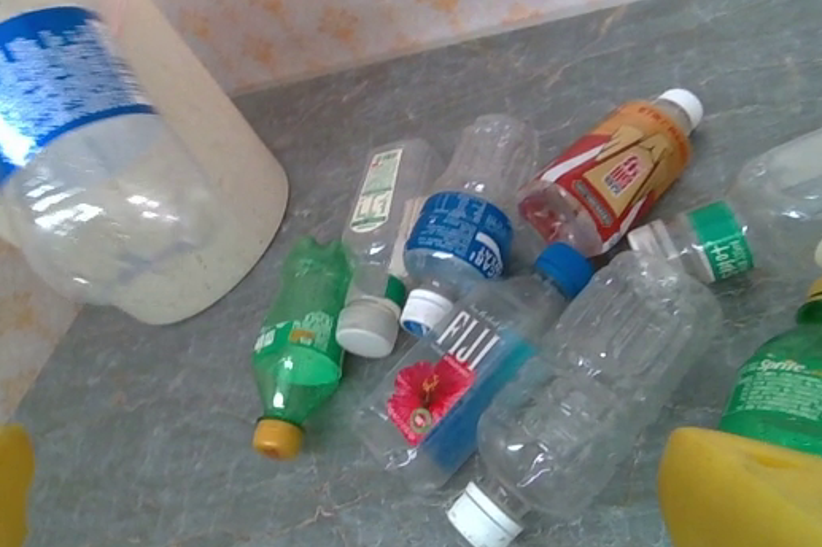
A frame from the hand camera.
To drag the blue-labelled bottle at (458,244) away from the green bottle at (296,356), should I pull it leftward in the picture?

no

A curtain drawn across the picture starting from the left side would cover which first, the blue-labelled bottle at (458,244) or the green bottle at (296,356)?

the green bottle

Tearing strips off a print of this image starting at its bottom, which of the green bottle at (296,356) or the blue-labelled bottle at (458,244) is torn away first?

the green bottle

